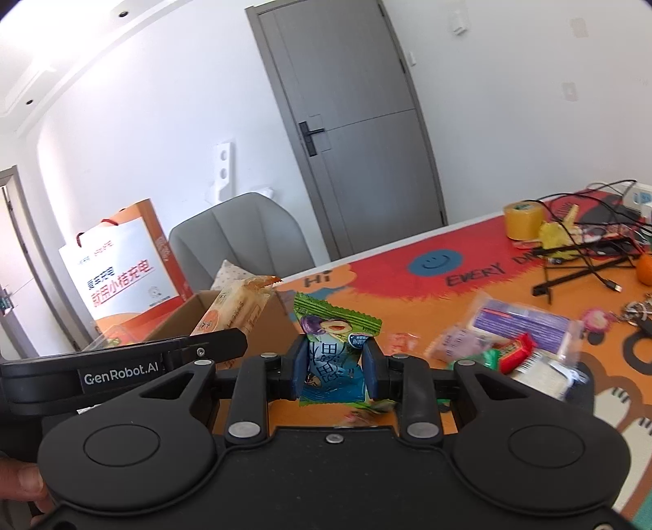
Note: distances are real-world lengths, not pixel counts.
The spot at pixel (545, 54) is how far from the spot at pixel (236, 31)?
roughly 72.0 inches
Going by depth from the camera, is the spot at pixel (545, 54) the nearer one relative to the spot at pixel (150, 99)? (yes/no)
yes
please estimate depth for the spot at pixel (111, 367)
roughly 3.7 inches
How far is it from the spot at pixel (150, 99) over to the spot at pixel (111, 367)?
roughly 89.2 inches
